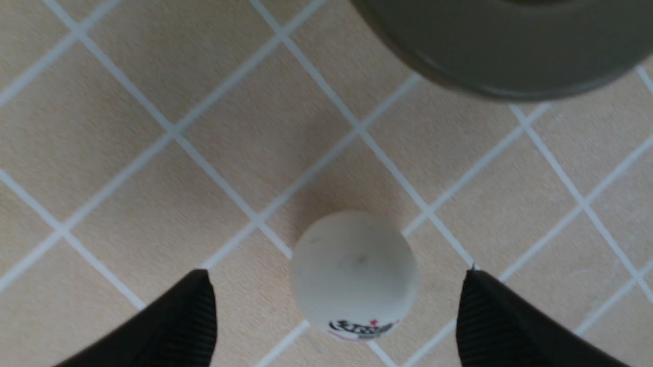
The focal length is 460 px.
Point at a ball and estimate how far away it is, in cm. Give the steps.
Position in the image: (354, 276)
Edge pixels: (354, 211), (354, 341)
Span in pixels = 341 - 211 = 130 px
Physical span ~ 3.8 cm
Distance = focal length * physical span / span in pixels = 460 * 3.8 / 130 = 13.4 cm
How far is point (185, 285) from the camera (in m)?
0.104
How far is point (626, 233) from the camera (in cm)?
18.3
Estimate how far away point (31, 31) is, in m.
0.141
